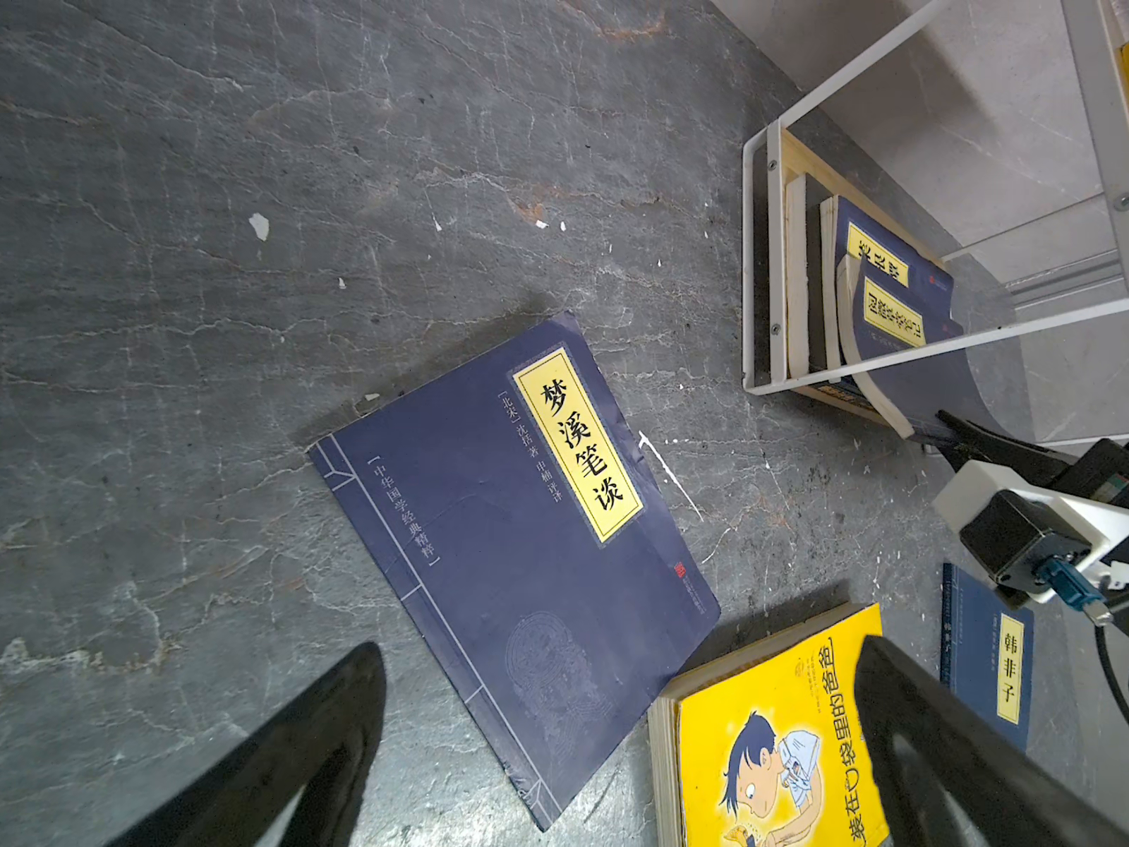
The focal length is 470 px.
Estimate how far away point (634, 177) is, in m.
0.319
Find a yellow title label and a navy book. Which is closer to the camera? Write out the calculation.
Yellow title label: at (889, 315), depth ≈ 35.0 cm
Navy book: at (494, 486), depth ≈ 22.1 cm
Compare the depths: 22.1 < 35.0
Closer to the camera: navy book
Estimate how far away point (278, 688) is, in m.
0.170
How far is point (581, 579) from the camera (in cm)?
23.8
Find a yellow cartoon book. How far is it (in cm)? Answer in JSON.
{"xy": [762, 771], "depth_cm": 27.7}
